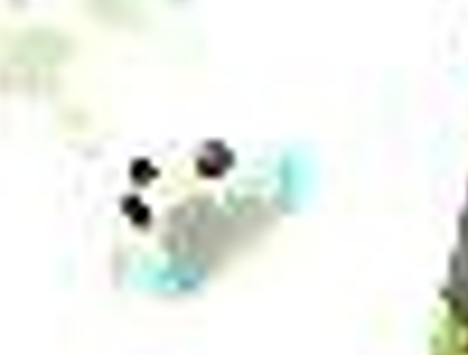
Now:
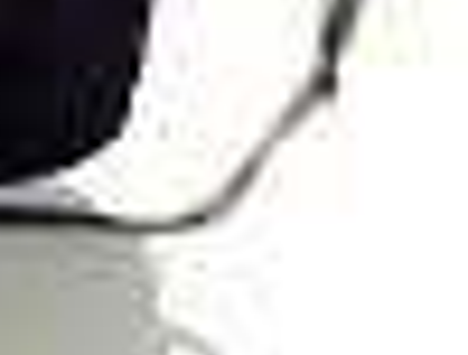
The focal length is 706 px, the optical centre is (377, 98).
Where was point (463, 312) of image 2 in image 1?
[226, 1]
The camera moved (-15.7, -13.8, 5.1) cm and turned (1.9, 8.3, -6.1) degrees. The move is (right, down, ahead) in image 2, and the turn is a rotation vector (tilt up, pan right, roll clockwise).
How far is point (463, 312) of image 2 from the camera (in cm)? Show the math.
In image 1: (226, 1)
Lens distortion: too large to triangulate
Estimated depth ≈ 28.8 cm
